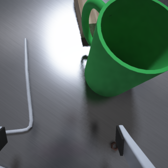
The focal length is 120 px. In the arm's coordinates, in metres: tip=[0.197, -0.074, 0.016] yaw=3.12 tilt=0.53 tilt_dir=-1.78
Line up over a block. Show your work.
Block: pixel (92, 16)
Spot straight below the gripper: (64, 128)
Error right in the image ~ 0.038 m
Error up in the image ~ 0.161 m
Image right, in the arm's axes = (cos(yaw), sin(yaw)) = (cos(3.12), sin(3.12)) = (-1.000, 0.022)
Image up, in the arm's axes = (-sin(yaw), cos(yaw)) = (-0.022, -1.000)
Move = error right * image right + error up * image up = 0.038 * (-1.000, 0.022) + 0.161 * (-0.022, -1.000) = (-0.042, -0.160) m
Target = tip + move = (0.197, -0.074) + (-0.042, -0.160) = (0.155, -0.234) m
Distance to move = sqrt((-0.042)**2 + (-0.160)**2) = 0.165 m
Already lined up (within 0.02 m)? 0.165 >= 0.02, so no
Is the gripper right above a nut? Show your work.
Nut: pixel (112, 146)
Spot straight below the gripper: (64, 128)
Error right in the image ~ 0.065 m
Error up in the image ~ -0.023 m
Image right, in the arm's axes = (cos(yaw), sin(yaw)) = (cos(3.12), sin(3.12)) = (-1.000, 0.022)
Image up, in the arm's axes = (-sin(yaw), cos(yaw)) = (-0.022, -1.000)
Move = error right * image right + error up * image up = 0.065 * (-1.000, 0.022) + (-0.023) * (-0.022, -1.000) = (-0.064, 0.024) m
Target = tip + move = (0.197, -0.074) + (-0.064, 0.024) = (0.133, -0.050) m
Distance to move = sqrt((-0.064)**2 + 0.024**2) = 0.068 m
Lined up (within 0.02 m)? 0.068 >= 0.02, so no
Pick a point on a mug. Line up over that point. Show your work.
Mug: pixel (132, 42)
Spot straight below the gripper: (64, 128)
Error right in the image ~ 0.087 m
Error up in the image ~ 0.110 m
Image right, in the arm's axes = (cos(yaw), sin(yaw)) = (cos(3.12), sin(3.12)) = (-1.000, 0.022)
Image up, in the arm's axes = (-sin(yaw), cos(yaw)) = (-0.022, -1.000)
Move = error right * image right + error up * image up = 0.087 * (-1.000, 0.022) + 0.110 * (-0.022, -1.000) = (-0.089, -0.108) m
Target = tip + move = (0.197, -0.074) + (-0.089, -0.108) = (0.108, -0.182) m
Distance to move = sqrt((-0.089)**2 + (-0.108)**2) = 0.140 m
Already lined up (within 0.02 m)? 0.140 >= 0.02, so no
